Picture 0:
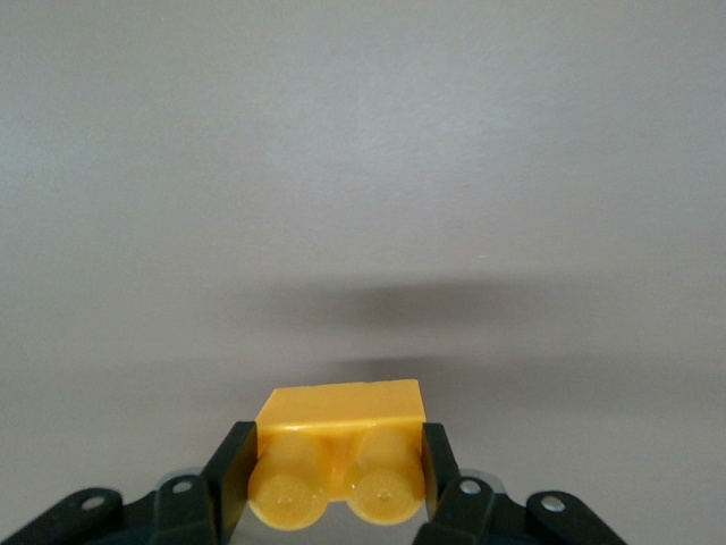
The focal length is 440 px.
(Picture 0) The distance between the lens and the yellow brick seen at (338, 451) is 15.0 centimetres.
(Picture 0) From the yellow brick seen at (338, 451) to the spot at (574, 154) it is 21.9 centimetres.
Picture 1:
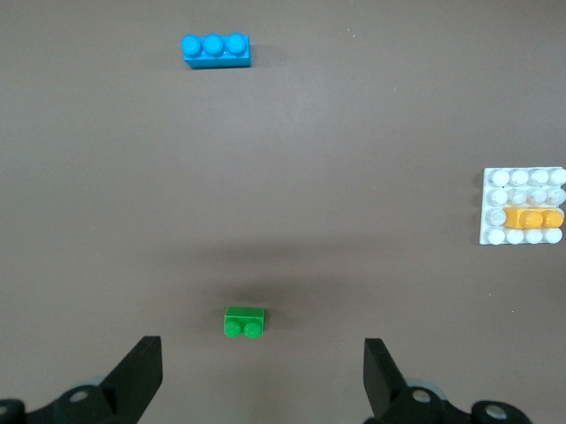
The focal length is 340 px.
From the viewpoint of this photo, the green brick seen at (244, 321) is 54.3 centimetres away.
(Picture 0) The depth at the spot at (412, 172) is 27.1 centimetres.
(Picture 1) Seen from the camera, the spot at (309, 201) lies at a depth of 55.7 centimetres.
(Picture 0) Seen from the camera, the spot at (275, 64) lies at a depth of 26.7 centimetres.
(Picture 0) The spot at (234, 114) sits 27.4 centimetres from the camera.
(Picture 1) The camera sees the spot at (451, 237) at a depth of 57.1 centimetres.
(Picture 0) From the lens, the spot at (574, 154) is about 26.2 centimetres away.
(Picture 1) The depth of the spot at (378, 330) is 59.2 centimetres.
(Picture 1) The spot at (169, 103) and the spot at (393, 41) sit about 36.0 centimetres from each other.
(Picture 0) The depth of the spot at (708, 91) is 25.0 centimetres.
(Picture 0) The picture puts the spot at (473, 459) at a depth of 29.8 centimetres.
